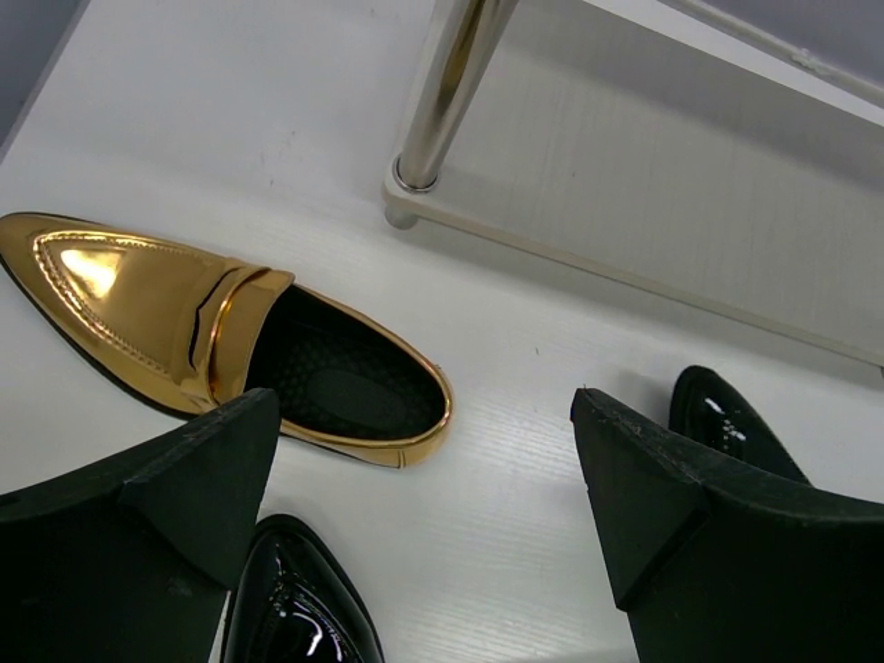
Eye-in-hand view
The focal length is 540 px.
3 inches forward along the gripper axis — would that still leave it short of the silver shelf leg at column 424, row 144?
Yes
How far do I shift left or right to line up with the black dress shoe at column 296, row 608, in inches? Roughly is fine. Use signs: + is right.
-3
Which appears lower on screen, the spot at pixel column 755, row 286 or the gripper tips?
The gripper tips
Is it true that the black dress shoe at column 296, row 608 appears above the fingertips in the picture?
No
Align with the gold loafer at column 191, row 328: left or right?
left
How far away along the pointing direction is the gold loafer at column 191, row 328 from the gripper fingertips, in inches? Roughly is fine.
4
